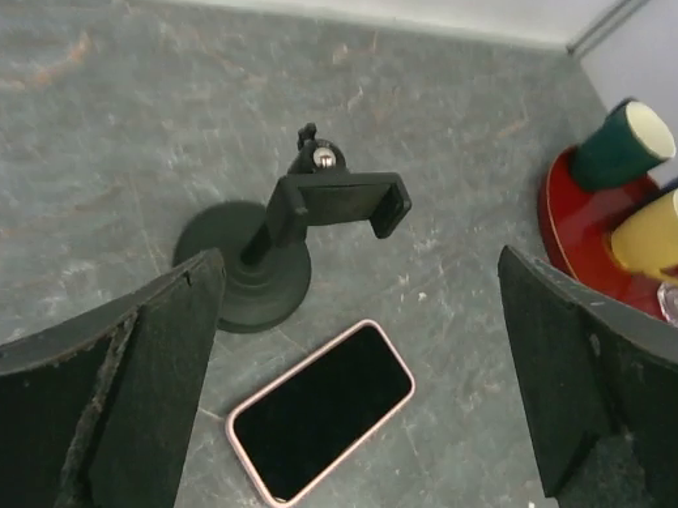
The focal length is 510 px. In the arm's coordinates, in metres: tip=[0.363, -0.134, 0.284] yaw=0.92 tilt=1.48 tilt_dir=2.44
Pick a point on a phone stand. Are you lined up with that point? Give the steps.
Phone stand: pixel (273, 234)
Going straight down, the gripper lands at: (193, 418)
Offset right in the image ≈ 0.001 m
Offset up in the image ≈ 0.063 m
Image right, in the arm's axes = (cos(yaw), sin(yaw)) = (cos(0.92), sin(0.92)) = (0.606, 0.796)
Image up, in the arm's axes = (-sin(yaw), cos(yaw)) = (-0.796, 0.606)
Move = offset right × image right + offset up × image up = 0.001 × (0.606, 0.796) + 0.063 × (-0.796, 0.606) = (-0.050, 0.039) m
New position = tip + move = (0.363, -0.134) + (-0.050, 0.039) = (0.313, -0.095) m
Length of the move = √((-0.050)² + 0.039²) = 0.063 m
Lined up (within 0.02 m)? 0.063 ≥ 0.02, so no
